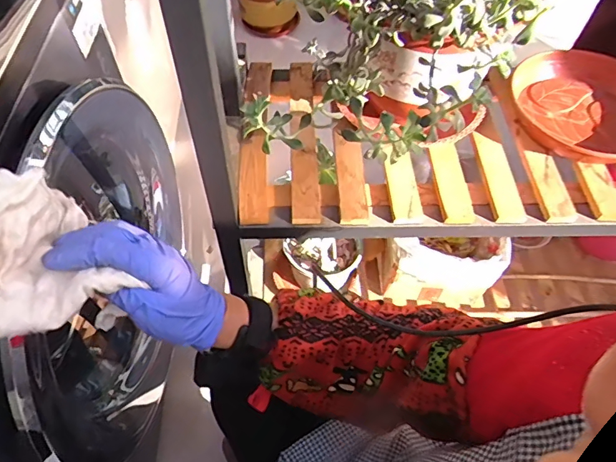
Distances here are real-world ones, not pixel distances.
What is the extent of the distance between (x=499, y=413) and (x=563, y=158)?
32.0 centimetres

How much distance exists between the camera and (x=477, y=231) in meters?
0.489

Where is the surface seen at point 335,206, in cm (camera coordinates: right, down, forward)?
(2.9, -2.6, 48.5)

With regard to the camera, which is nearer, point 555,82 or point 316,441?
point 316,441

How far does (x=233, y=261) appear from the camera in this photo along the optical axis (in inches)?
20.55

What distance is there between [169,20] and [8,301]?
0.731 feet

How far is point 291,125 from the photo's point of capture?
53.7 centimetres

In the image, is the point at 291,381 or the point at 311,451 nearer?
the point at 291,381

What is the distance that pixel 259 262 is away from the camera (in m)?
0.899

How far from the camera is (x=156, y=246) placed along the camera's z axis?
381 mm

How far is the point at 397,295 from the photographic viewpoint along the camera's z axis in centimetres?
95.1

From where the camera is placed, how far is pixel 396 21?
38.7 centimetres

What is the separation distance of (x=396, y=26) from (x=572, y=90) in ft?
1.059

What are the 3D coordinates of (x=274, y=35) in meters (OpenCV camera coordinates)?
(-0.125, -0.730, 1.717)

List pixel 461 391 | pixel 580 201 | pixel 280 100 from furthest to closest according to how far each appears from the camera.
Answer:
1. pixel 280 100
2. pixel 580 201
3. pixel 461 391

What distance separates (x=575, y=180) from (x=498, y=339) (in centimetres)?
26.3

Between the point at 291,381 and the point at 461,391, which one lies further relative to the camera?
the point at 291,381

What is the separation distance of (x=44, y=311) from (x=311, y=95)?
38.4cm

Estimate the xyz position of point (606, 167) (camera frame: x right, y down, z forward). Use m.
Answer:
(0.326, -0.069, 0.509)

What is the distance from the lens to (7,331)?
1.029 ft

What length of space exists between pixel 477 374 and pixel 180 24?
32.2 cm

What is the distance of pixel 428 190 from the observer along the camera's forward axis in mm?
497

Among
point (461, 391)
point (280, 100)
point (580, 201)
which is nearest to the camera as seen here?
point (461, 391)
